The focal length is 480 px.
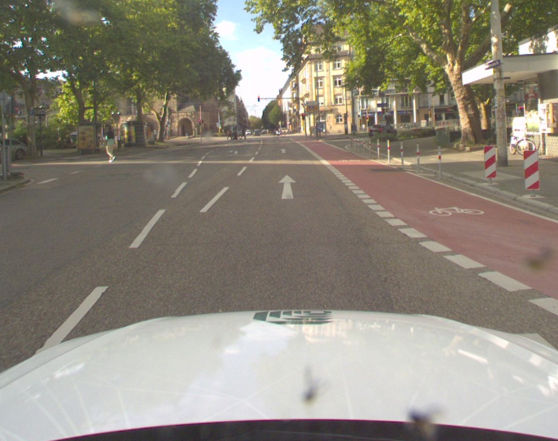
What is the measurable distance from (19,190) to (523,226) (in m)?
12.5

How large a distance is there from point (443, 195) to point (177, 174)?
9189 millimetres

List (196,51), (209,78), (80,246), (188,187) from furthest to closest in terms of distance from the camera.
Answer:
(209,78) → (196,51) → (188,187) → (80,246)

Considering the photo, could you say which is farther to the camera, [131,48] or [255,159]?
[131,48]

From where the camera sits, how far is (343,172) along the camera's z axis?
15534 millimetres

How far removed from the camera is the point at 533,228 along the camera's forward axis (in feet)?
22.3

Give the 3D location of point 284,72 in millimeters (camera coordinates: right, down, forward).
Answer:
(343, -8783, 27615)

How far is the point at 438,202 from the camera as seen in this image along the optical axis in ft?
30.4

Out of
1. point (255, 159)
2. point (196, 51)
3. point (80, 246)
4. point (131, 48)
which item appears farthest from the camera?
point (196, 51)

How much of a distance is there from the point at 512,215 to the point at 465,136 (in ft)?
51.6

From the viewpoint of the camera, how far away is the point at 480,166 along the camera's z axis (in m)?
10.8

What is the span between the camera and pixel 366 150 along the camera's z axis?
2808 centimetres

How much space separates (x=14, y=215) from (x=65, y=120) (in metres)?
51.3

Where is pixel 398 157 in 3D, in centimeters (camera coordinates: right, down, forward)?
(525, -275, 2083)

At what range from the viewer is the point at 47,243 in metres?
6.73

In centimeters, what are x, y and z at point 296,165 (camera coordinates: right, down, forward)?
(68, -218, 1863)

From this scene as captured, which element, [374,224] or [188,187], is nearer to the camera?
[374,224]

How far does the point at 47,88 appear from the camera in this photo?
42.2m

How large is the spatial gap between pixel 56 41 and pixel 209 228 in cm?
2721

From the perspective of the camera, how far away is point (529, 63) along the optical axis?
15.2 meters

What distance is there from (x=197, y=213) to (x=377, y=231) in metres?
3.39

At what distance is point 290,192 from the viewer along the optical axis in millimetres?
11136

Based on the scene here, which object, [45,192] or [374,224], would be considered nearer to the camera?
[374,224]
